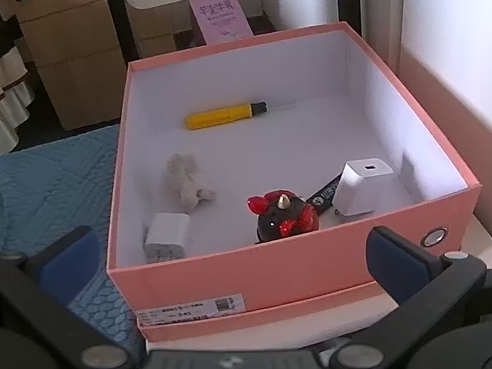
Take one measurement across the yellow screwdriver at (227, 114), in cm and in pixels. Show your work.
Real size ≈ 12.1 cm
Edge pixels: (184, 123), (266, 107)
Size in the image = √((266 - 184)² + (123 - 107)²) = 84 px
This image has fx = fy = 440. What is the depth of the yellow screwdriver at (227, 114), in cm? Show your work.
Distance from the camera = focal length · real size / size in the image = 440 · 12.1 / 84 = 63.4 cm
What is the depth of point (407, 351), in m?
0.057
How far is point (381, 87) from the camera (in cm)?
50.5
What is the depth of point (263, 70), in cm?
60.9
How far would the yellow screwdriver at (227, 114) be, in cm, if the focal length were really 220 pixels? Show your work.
Distance from the camera = focal length · real size / size in the image = 220 · 12.1 / 84 = 31.7 cm
